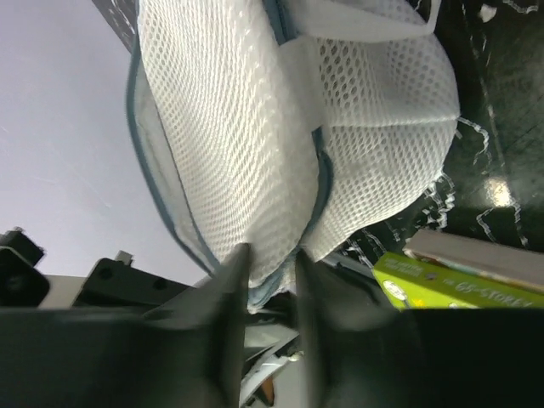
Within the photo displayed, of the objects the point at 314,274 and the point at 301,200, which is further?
the point at 301,200

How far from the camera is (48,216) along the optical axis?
61.2 cm

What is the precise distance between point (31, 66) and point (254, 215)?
2.069 feet

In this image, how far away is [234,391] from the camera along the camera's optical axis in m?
0.096

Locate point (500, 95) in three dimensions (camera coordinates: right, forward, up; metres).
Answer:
(0.107, 0.157, 0.053)

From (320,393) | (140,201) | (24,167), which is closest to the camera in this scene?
(320,393)

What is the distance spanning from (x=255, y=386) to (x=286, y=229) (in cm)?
46.2

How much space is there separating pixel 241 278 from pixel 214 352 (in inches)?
1.83

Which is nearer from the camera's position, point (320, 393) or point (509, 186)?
point (320, 393)

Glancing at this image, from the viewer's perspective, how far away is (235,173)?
14.9cm

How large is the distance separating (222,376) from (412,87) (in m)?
0.143

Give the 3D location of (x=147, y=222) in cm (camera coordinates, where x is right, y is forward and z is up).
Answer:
(-27.0, 70.2, -3.1)

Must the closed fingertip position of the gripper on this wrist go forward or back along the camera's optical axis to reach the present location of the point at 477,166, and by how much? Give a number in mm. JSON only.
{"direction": "forward", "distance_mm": 45}

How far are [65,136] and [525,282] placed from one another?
0.691m

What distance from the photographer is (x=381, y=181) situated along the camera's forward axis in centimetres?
16.3

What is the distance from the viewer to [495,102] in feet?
0.525

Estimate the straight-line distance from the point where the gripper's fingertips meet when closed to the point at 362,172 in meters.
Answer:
0.057

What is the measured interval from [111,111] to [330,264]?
1.620 feet

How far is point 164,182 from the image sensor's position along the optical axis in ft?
0.686

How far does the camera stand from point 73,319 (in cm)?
3.3

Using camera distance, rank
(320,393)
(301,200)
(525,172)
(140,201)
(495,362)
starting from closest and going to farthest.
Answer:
(495,362) < (320,393) < (301,200) < (525,172) < (140,201)

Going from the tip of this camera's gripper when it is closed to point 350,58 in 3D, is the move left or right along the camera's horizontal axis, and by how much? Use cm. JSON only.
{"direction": "right", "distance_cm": 3.2}

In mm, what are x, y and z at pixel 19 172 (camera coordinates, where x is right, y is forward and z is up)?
(-450, 578, 62)

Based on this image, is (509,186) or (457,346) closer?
(457,346)

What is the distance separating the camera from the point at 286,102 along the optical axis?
0.384ft

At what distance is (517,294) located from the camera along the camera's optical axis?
0.195 meters

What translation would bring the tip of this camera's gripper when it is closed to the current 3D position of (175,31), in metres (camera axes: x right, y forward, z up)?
(-0.045, 0.005, 0.102)
